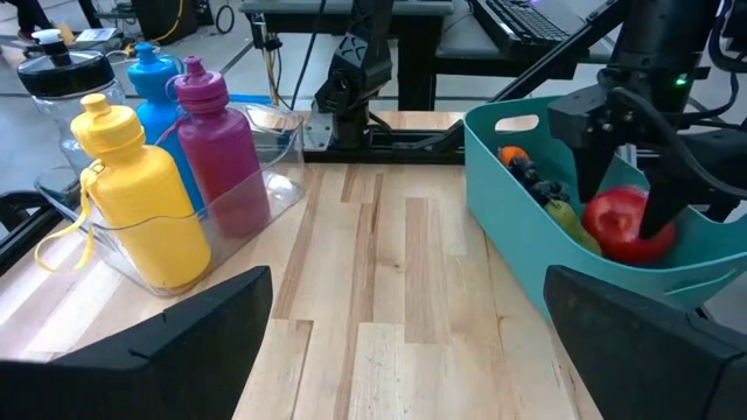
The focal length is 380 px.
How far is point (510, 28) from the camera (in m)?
0.78
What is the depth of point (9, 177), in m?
2.00
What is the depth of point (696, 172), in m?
0.28
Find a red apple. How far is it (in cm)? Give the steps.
Pixel: (627, 222)
Edge pixels: (599, 194), (654, 259)
Apparent size = √((654 - 599)² + (259 - 194)²) = 85 px
True size ≈ 7.9 cm
Distance from the camera = focal length × true size / apparent size = 380 × 7.9 / 85 = 35.3 cm
